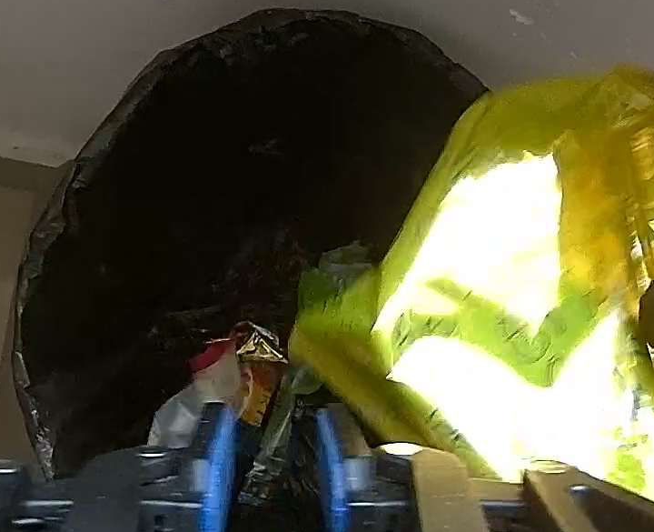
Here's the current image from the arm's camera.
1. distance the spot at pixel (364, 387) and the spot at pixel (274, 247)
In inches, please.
Taking depth into account, the spot at pixel (364, 387) and the spot at pixel (274, 247) are 9.9 inches apart.
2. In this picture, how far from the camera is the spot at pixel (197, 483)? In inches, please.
Relative to the camera, the spot at pixel (197, 483) sits at a depth of 3.7 inches.
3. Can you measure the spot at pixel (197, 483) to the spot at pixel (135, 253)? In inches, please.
Going straight from the spot at pixel (197, 483) to the spot at pixel (135, 253) covers 10.1 inches.
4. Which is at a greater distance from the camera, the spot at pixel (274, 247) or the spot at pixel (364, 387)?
Of the spot at pixel (274, 247) and the spot at pixel (364, 387), the camera is farther from the spot at pixel (274, 247).
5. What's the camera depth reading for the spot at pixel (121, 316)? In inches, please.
Seen from the camera, the spot at pixel (121, 316) lies at a depth of 13.5 inches.
